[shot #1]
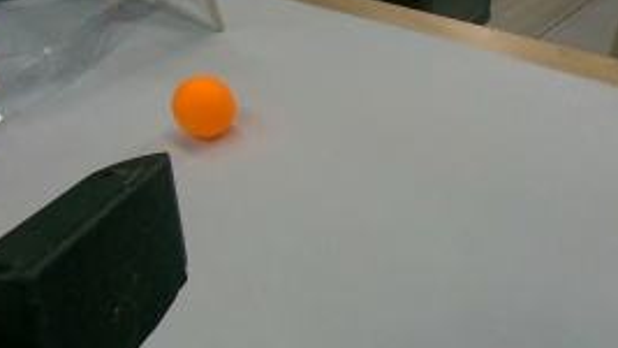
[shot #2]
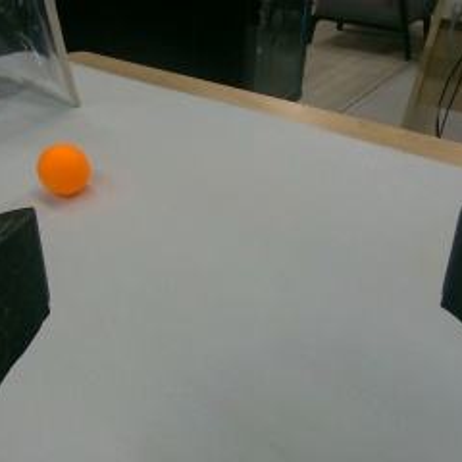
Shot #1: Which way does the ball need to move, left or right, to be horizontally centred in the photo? Right.
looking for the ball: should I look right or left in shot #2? Left.
